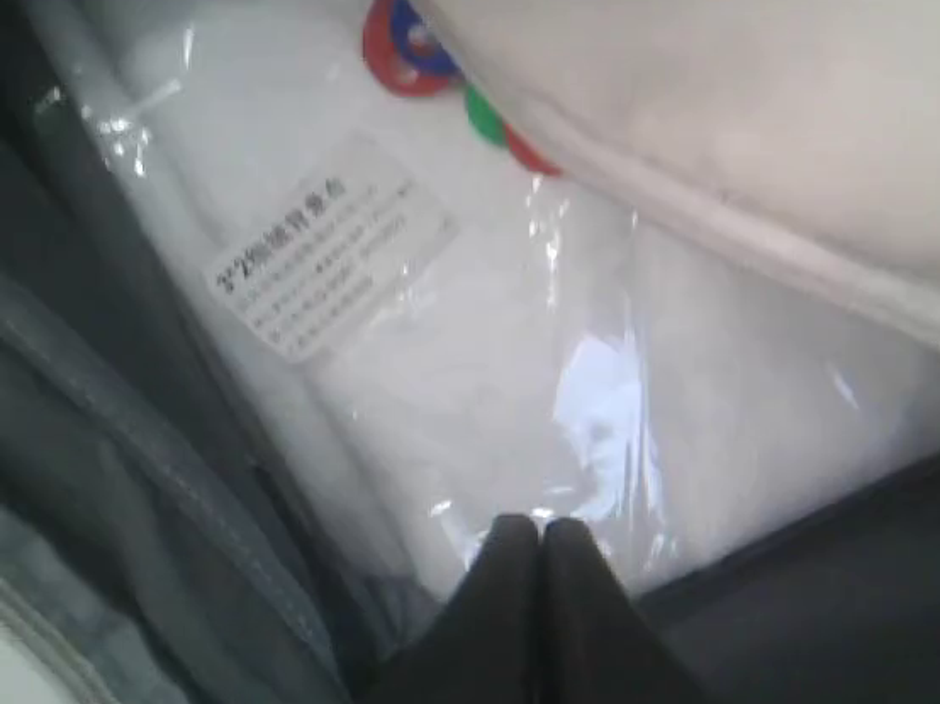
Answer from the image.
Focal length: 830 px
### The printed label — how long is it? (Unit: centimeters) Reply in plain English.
Estimated 5.1 cm.

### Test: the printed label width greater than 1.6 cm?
yes

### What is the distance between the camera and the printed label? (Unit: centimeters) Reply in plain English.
Roughly 19.2 cm from the viewpoint.

